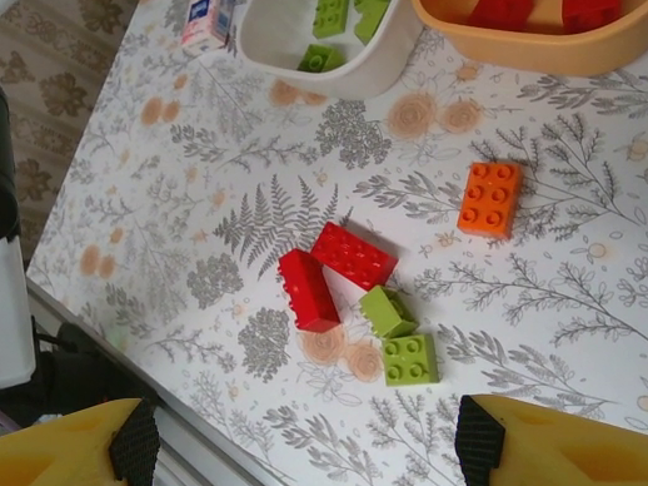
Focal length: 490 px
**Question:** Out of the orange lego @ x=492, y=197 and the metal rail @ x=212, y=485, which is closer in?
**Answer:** orange lego

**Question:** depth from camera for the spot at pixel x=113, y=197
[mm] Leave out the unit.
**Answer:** 603

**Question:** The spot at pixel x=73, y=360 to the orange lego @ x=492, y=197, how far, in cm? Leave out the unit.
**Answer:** 42.8

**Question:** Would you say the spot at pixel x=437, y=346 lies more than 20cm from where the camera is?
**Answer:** yes

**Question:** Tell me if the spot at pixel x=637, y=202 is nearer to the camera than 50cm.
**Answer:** yes

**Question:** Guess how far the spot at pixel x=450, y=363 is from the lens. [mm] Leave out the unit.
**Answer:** 336

